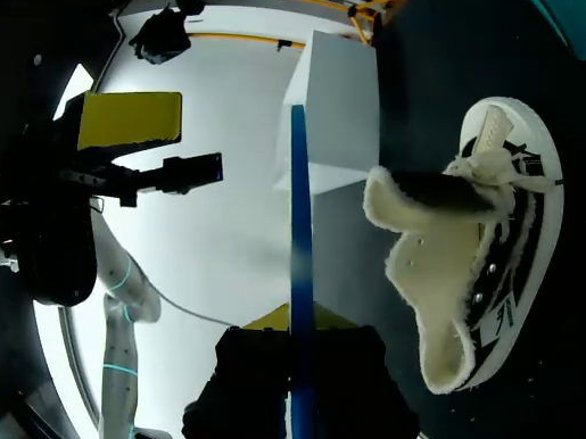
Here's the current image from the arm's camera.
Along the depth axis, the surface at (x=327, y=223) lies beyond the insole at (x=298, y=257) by 54 cm.
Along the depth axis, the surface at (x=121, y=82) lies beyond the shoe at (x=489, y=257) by 130 cm.
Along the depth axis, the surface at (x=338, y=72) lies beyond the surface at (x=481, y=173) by 27 cm.
